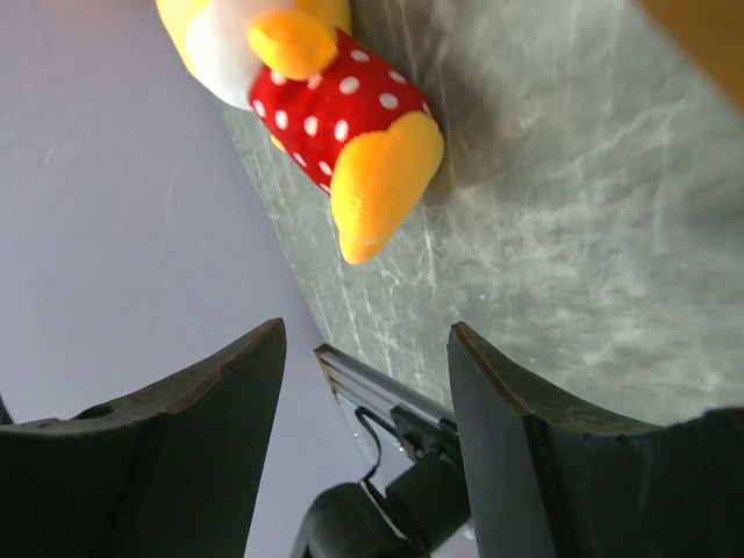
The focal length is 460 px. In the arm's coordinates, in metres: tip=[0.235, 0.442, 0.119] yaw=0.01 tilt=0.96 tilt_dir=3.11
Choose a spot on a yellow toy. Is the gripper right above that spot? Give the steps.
Yellow toy: at (285, 61)
Where the gripper would land: (570, 216)
Error right in the picture ≈ -0.104 m
Error up in the picture ≈ 0.045 m
Picture right, in the arm's axes = (cos(yaw), sin(yaw)) = (cos(0.01), sin(0.01)) = (1.000, 0.010)
Picture up, in the arm's axes = (-sin(yaw), cos(yaw)) = (-0.010, 1.000)
Move = error right * picture right + error up * picture up = -0.104 * (1.000, 0.010) + 0.045 * (-0.010, 1.000) = (-0.104, 0.044) m
Goal = tip + move = (0.235, 0.442) + (-0.104, 0.044) = (0.131, 0.486) m
Length of the move = sqrt((-0.104)^2 + 0.044^2) = 0.113 m
Lined up (within 0.02 m)? 0.113 >= 0.02, so no
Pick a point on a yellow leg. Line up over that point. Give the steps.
Yellow leg: at (384, 173)
Where the gripper would land: (570, 216)
Error right in the picture ≈ -0.052 m
Error up in the picture ≈ 0.015 m
Picture right, in the arm's axes = (cos(yaw), sin(yaw)) = (cos(0.01), sin(0.01)) = (1.000, 0.010)
Picture up, in the arm's axes = (-sin(yaw), cos(yaw)) = (-0.010, 1.000)
Move = error right * picture right + error up * picture up = -0.052 * (1.000, 0.010) + 0.015 * (-0.010, 1.000) = (-0.052, 0.014) m
Goal = tip + move = (0.235, 0.442) + (-0.052, 0.014) = (0.183, 0.456) m
Length of the move = sqrt((-0.052)^2 + 0.014^2) = 0.054 m
Lined up before the move (within 0.02 m)? 0.054 >= 0.02, so no
